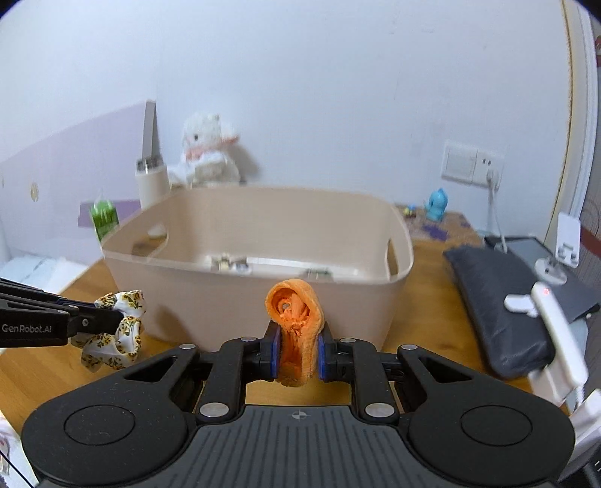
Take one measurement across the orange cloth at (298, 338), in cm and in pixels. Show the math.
Physical size ≈ 5.1 cm
Edge pixels: (289, 279), (305, 382)
Size in the image = √((305 − 289)² + (382 − 279)²) = 104 px
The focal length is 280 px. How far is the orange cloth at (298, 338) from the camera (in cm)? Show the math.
Depth = focal length × physical size ÷ size in the image = 280 × 5.1 ÷ 104 = 13.7 cm
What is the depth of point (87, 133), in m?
0.675
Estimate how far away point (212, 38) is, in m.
0.531
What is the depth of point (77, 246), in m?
0.847
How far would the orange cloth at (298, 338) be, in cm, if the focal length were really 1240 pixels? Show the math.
Depth = focal length × physical size ÷ size in the image = 1240 × 5.1 ÷ 104 = 60.8 cm
